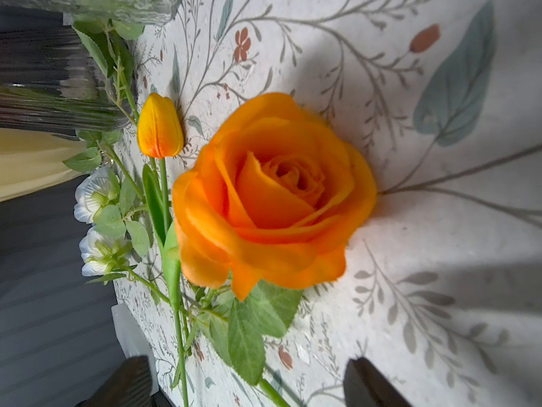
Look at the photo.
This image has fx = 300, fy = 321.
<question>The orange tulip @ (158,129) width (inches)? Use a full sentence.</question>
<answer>From the image, the width of the orange tulip @ (158,129) is estimated at 1.3 inches.</answer>
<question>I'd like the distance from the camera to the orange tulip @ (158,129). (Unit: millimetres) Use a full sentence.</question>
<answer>The distance between the lens and the orange tulip @ (158,129) is 218 millimetres.</answer>
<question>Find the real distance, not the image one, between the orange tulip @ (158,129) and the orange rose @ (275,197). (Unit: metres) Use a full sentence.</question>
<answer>Measured in 3D, the distance from the orange tulip @ (158,129) to the orange rose @ (275,197) is 0.155 metres.</answer>
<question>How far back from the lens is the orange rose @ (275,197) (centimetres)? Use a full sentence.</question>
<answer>The z-distance from the camera to the orange rose @ (275,197) is 9.1 centimetres.</answer>
